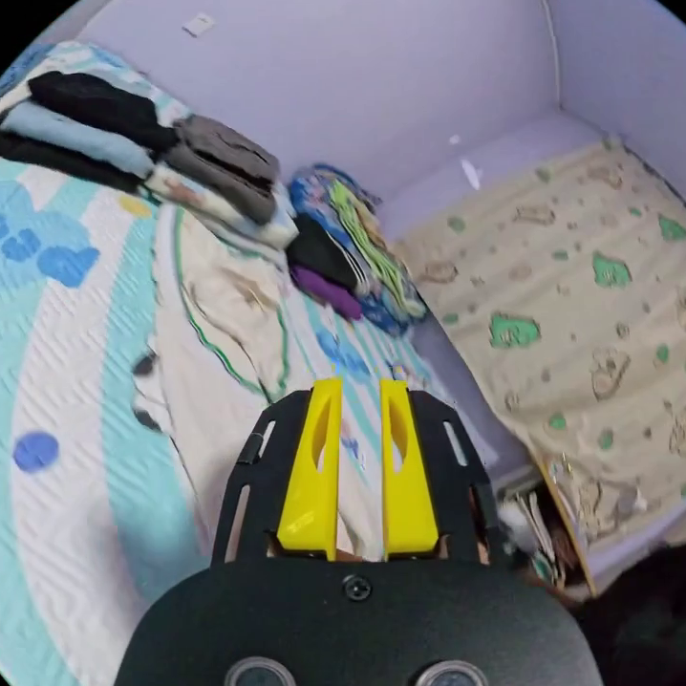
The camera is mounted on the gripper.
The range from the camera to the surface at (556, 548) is 630 millimetres.
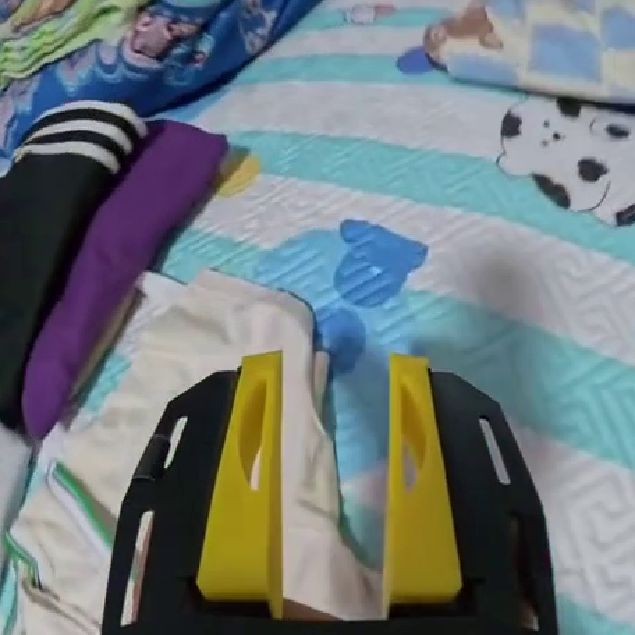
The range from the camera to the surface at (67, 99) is 491 millimetres.
